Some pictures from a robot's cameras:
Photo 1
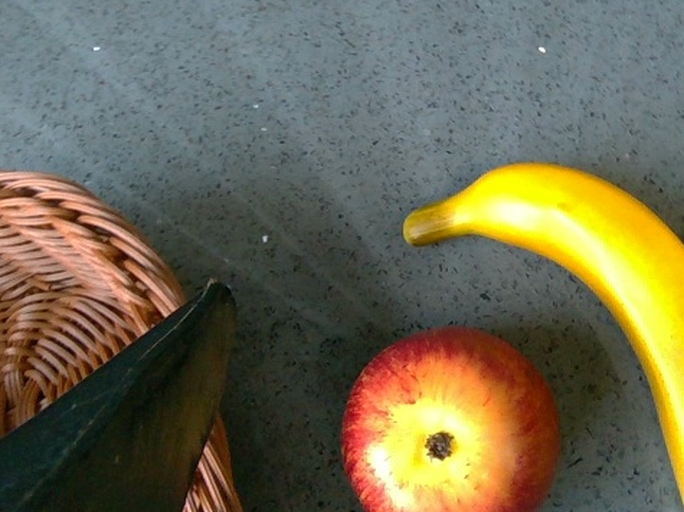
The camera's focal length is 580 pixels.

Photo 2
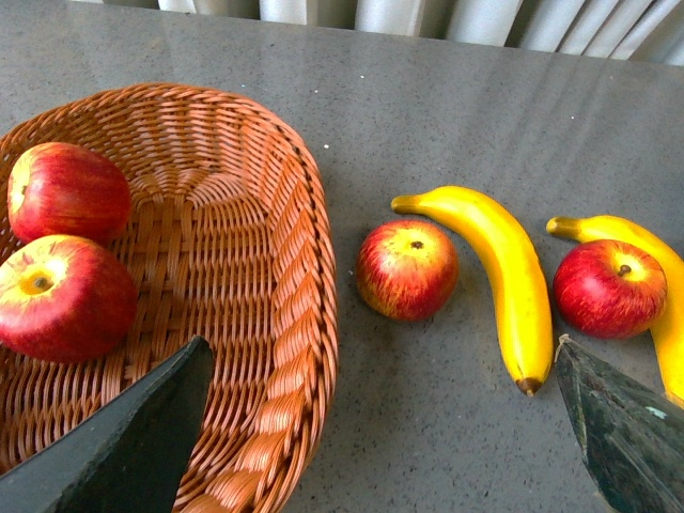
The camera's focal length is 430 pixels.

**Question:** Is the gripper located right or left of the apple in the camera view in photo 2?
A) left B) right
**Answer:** B

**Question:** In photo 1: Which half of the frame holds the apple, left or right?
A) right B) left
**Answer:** A

